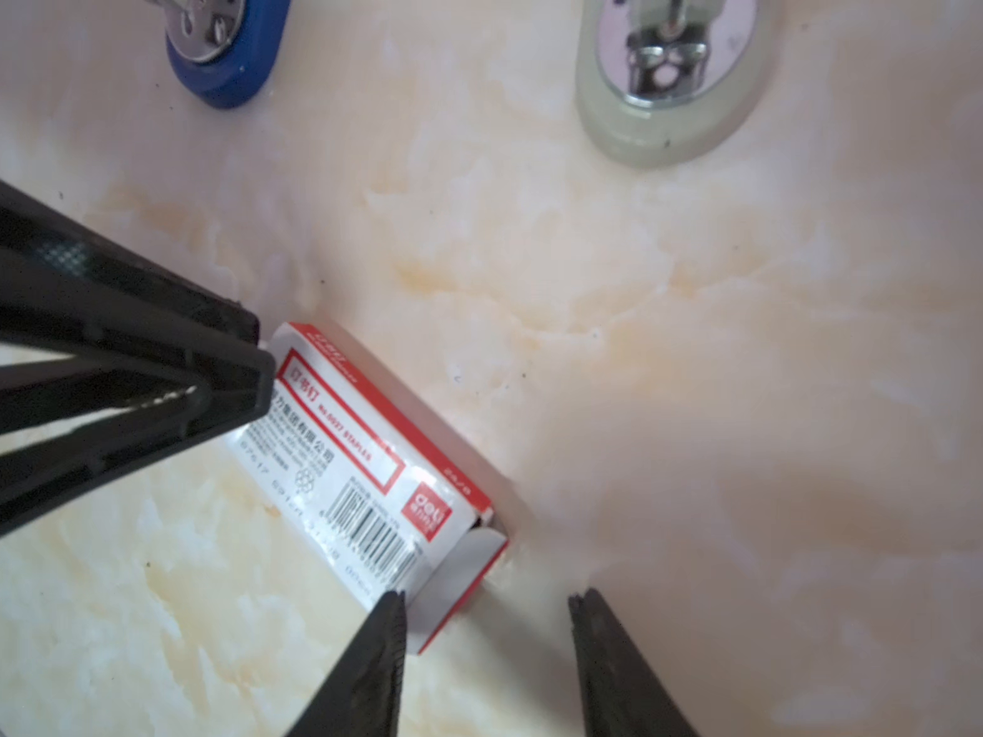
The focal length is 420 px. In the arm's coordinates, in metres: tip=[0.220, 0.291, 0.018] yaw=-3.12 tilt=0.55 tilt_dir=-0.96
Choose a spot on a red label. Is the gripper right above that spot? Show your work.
Red label: at (426, 510)
Spot straight below the gripper: (498, 589)
Offset right in the image ≈ -0.015 m
Offset up in the image ≈ 0.020 m
Image right, in the arm's axes = (cos(yaw), sin(yaw)) = (cos(-3.12), sin(-3.12)) = (-1.000, -0.022)
Image up, in the arm's axes = (-sin(yaw), cos(yaw)) = (0.022, -1.000)
Move = offset right × image right + offset up × image up = -0.015 × (-1.000, -0.022) + 0.020 × (0.022, -1.000) = (0.015, -0.020) m
New position = tip + move = (0.220, 0.291) + (0.015, -0.020) = (0.235, 0.271) m
Distance to move = √(0.015² + (-0.020)²) = 0.025 m
Lined up (within 0.02 m)? 0.025 ≥ 0.02, so no
